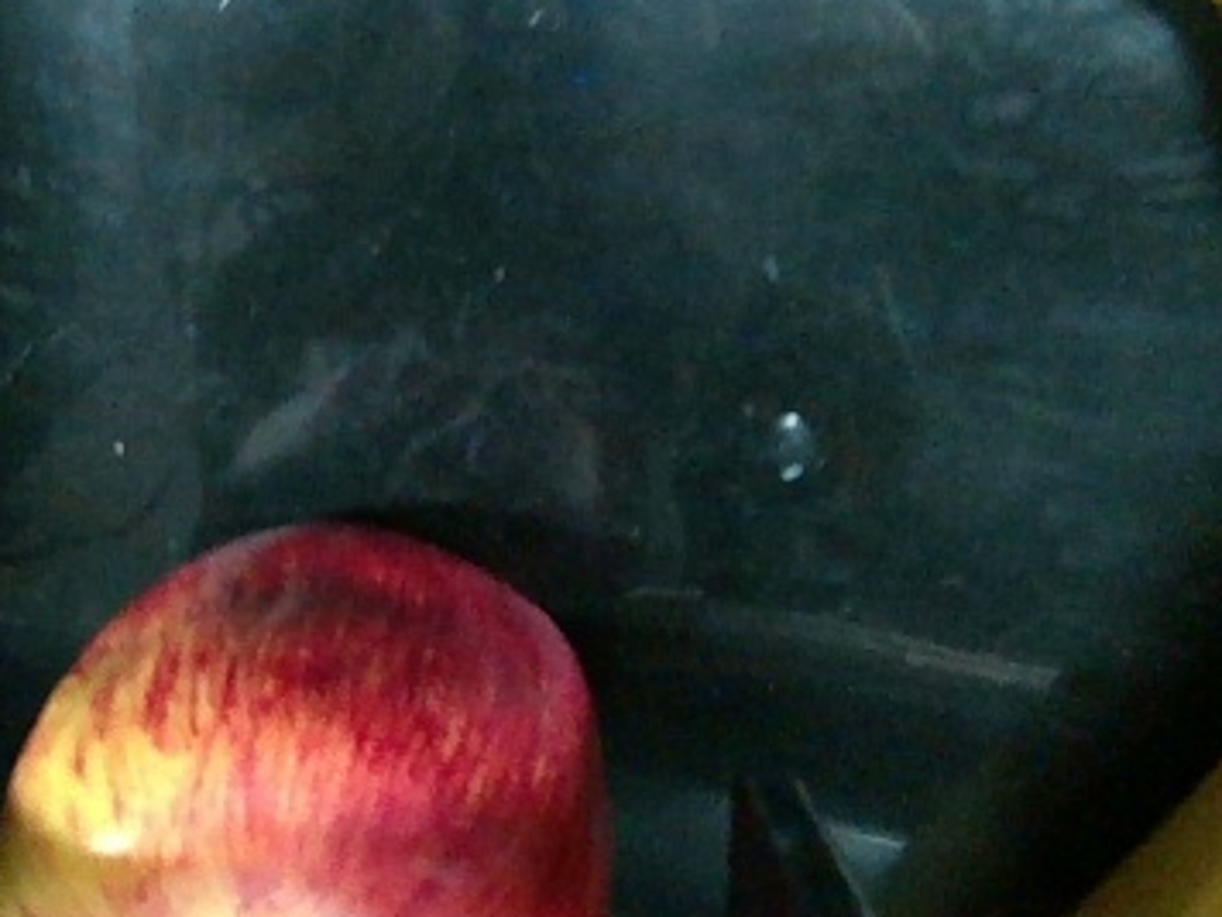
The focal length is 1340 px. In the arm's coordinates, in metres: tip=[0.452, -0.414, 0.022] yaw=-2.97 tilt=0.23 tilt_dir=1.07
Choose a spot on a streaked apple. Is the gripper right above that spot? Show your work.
Streaked apple: at (296, 908)
Where the gripper would land: (349, 851)
Gap right in the picture: about 0.004 m
Gap up in the picture: about 0.022 m, ignoring height (the point only appears below the landing spot because of the viewpoint)
Picture right, in the arm's axes = (cos(yaw), sin(yaw)) = (cos(-2.97), sin(-2.97)) = (-0.985, -0.171)
Picture up, in the arm's axes = (-sin(yaw), cos(yaw)) = (0.171, -0.985)
Move = gap right * picture right + gap up * picture up = 0.004 * (-0.985, -0.171) + 0.022 * (0.171, -0.985) = (0.000, -0.022) m
New position = tip + move = (0.452, -0.414) + (0.000, -0.022) = (0.452, -0.436) m
Length of the move = sqrt(0.000^2 + (-0.022)^2) = 0.022 m
Lined up (within 0.02 m)? 0.022 >= 0.02, so no
